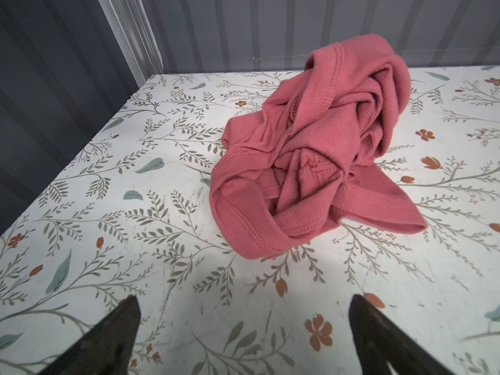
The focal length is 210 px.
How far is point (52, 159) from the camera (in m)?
0.273
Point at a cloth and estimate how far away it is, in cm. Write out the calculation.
Location: (296, 175)
Endpoints: (217, 163), (392, 134)
Size in the image = √((392 - 217)² + (163 - 134)²) = 177 px
Real size ≈ 13.5 cm
Distance = focal length · real size / size in the image = 210 · 13.5 / 177 = 16.0 cm
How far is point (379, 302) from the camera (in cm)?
13.2
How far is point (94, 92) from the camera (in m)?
0.325
